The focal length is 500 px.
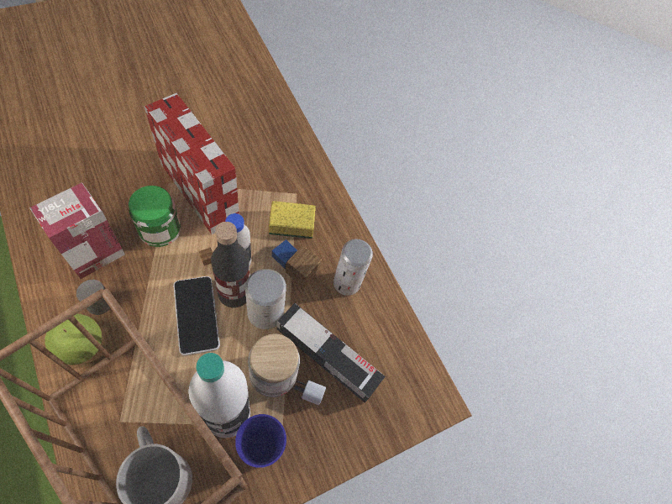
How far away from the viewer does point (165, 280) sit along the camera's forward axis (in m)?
0.929

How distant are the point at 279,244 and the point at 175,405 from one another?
0.336m

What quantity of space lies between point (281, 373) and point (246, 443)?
139mm

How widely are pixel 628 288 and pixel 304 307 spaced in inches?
64.71

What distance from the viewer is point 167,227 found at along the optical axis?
909 mm

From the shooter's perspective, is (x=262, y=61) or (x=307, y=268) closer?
(x=307, y=268)

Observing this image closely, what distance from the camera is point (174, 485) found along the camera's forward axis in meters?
0.773

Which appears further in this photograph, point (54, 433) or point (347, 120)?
point (347, 120)

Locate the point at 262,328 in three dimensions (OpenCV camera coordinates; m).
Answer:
(-0.132, 0.138, 0.902)

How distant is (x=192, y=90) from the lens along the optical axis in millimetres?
1150

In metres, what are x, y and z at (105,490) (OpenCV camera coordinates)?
(-0.343, 0.355, 0.750)

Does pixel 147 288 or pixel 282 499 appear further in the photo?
pixel 147 288

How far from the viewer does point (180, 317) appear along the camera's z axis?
0.891 meters

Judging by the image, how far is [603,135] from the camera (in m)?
2.408

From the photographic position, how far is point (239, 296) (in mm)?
880

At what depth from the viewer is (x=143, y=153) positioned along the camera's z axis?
3.457 ft

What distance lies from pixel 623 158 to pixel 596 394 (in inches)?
46.18
